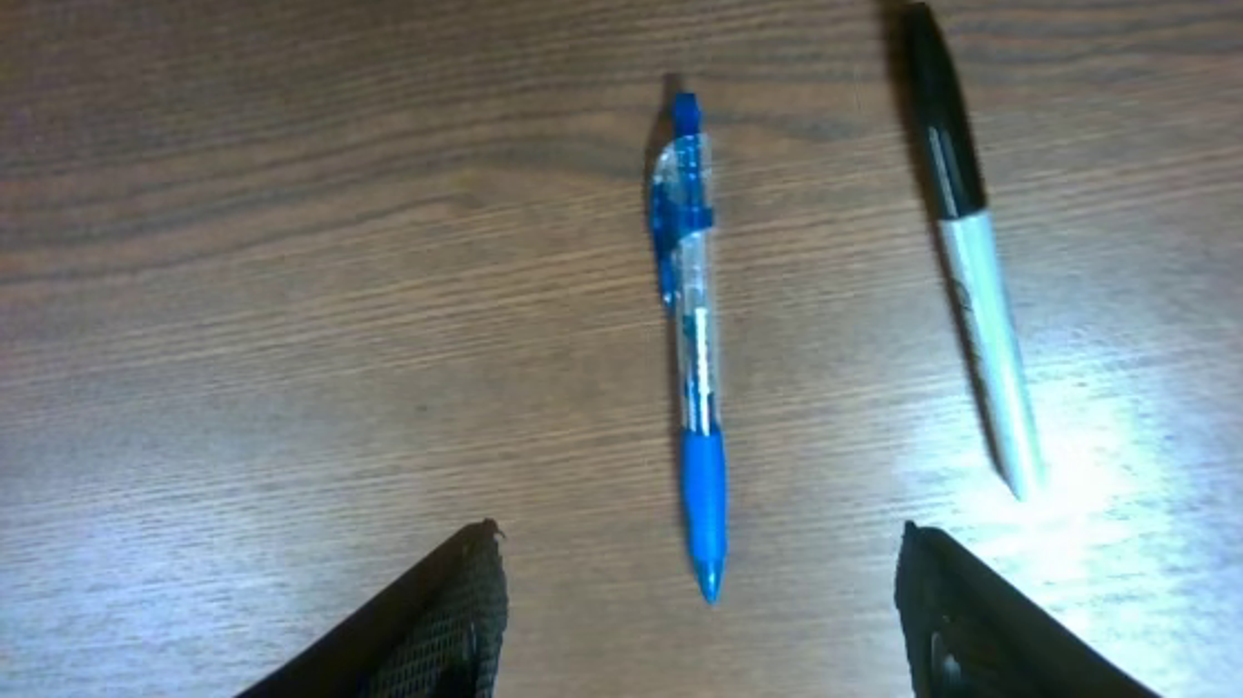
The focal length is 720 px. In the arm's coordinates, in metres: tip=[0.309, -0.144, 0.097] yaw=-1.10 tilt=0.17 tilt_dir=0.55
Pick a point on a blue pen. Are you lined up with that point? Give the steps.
Blue pen: at (679, 207)
Spot straight below the gripper: (712, 334)
Offset right in the picture ≈ -0.009 m
Offset up in the picture ≈ 0.034 m
Picture right, in the arm's axes = (cos(yaw), sin(yaw)) = (cos(-1.10), sin(-1.10)) = (0.454, -0.891)
Picture up, in the arm's axes = (-sin(yaw), cos(yaw)) = (0.891, 0.454)
Move = offset right * picture right + offset up * picture up = -0.009 * (0.454, -0.891) + 0.034 * (0.891, 0.454) = (0.026, 0.023) m
New position = tip + move = (0.309, -0.144) + (0.026, 0.023) = (0.335, -0.121) m
Length of the move = sqrt(0.026^2 + 0.023^2) = 0.035 m
Lined up (within 0.02 m)? 0.035 >= 0.02, so no
